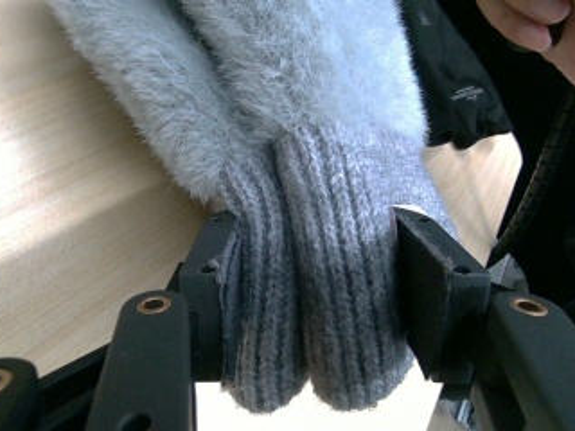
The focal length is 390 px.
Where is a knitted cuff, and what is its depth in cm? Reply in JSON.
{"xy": [336, 194], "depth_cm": 8.8}
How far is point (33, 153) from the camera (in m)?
0.126
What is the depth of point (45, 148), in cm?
12.9
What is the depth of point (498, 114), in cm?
34.9
